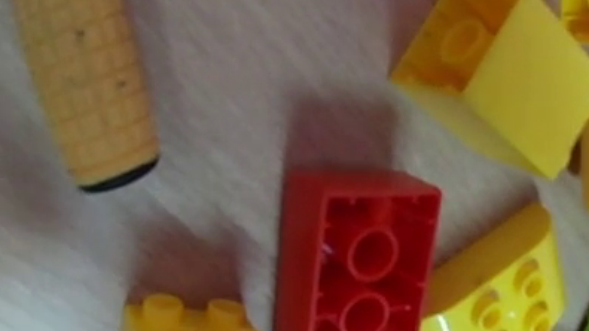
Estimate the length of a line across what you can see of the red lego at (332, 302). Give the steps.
Actual size ≈ 3.6 cm
Edge pixels: (277, 298), (422, 309)
Apparent size = sqrt((422 - 277)^2 + (309 - 298)^2) = 145 px
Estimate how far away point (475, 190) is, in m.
0.18
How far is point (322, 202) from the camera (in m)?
0.13
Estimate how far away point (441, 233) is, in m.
0.18
